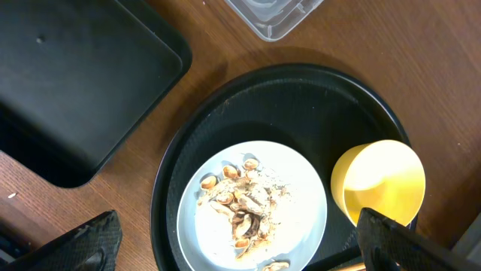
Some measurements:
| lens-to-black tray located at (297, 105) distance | 13 in. |
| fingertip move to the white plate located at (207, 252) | 2 in left, 7 in down, 5 in forward. |
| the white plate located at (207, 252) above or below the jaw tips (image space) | Below. |
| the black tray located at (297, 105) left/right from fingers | 3 in right. |
